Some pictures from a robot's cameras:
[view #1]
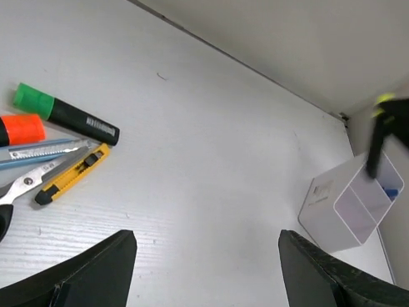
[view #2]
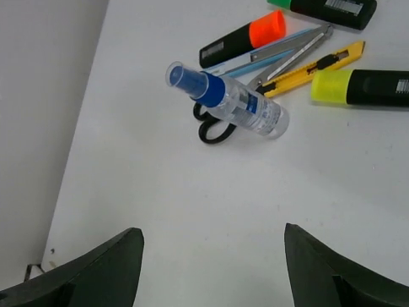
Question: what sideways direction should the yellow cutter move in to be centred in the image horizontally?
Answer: Left

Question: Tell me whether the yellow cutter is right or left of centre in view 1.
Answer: Left

